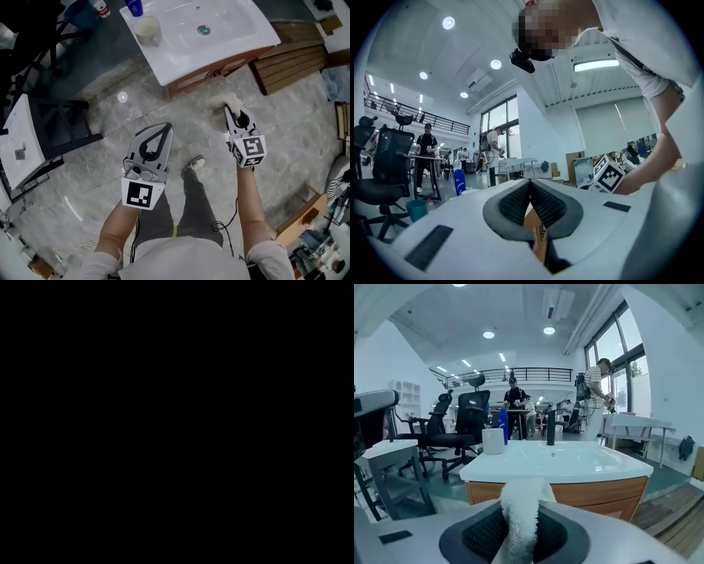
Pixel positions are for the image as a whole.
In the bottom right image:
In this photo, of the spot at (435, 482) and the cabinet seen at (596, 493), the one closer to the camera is the cabinet seen at (596, 493).
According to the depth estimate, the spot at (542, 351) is 23 ft from the camera.
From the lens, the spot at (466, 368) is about 23 ft away.
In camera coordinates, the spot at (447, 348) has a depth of 19 ft.
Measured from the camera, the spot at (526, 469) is 1 ft away.
